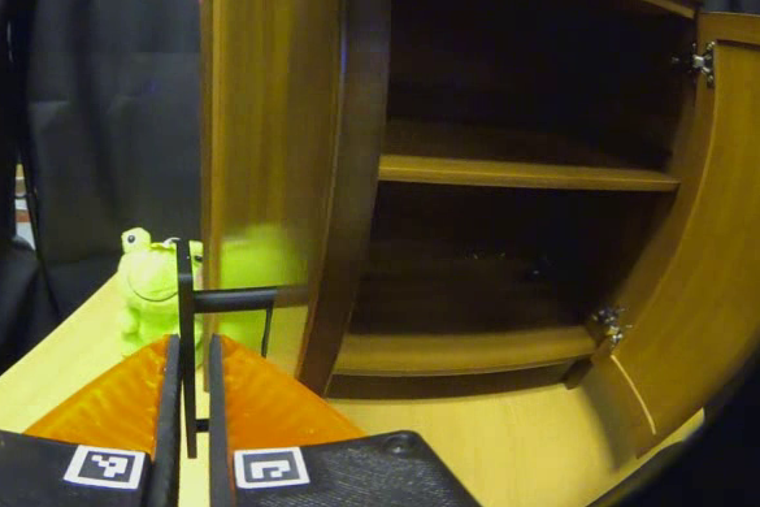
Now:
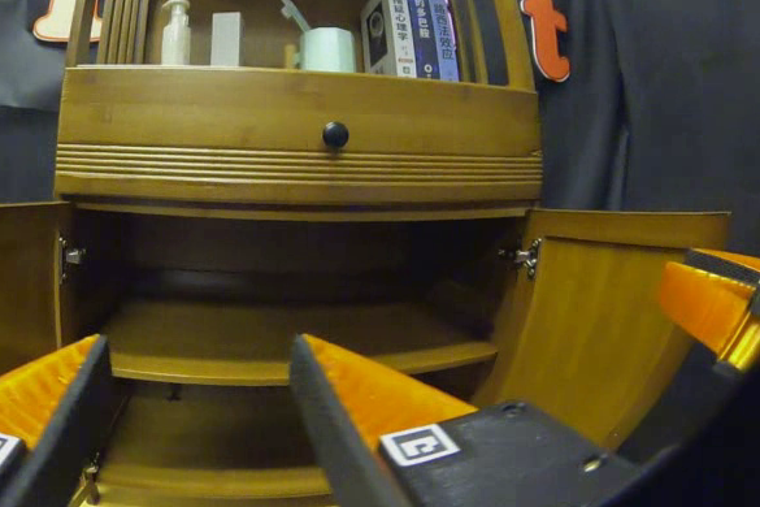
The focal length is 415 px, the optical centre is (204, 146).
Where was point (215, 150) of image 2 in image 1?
out of view
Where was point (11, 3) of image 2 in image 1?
out of view
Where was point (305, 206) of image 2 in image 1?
out of view
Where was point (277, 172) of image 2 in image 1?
out of view
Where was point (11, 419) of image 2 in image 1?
on the gripper
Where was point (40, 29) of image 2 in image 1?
out of view
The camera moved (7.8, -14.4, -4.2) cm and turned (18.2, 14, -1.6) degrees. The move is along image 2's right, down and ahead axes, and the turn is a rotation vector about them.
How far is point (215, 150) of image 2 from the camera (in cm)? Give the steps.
In image 1: out of view, so can't triangulate
Depth ≈ 37.9 cm
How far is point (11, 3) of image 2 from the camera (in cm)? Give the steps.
In image 1: out of view, so can't triangulate
Depth ≈ 82.5 cm
